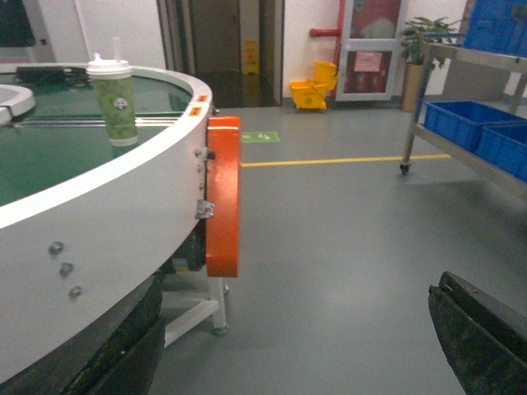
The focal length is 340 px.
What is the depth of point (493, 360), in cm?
7.9
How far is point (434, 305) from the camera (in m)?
0.12
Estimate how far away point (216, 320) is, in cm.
124.4
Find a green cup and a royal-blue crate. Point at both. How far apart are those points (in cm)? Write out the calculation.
Green cup: pixel (110, 76), depth ≈ 69.5 cm
Royal-blue crate: pixel (502, 147), depth ≈ 162.3 cm
Difference in the image plane ≈ 146.3 cm
Depth difference = 162.3 - 69.5 = 92.8 cm
Distance = √(difference in the image plane² + depth difference²) = √(146.3² + 92.8²) = 173.2 cm
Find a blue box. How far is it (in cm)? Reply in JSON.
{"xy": [498, 20], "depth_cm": 173.0}
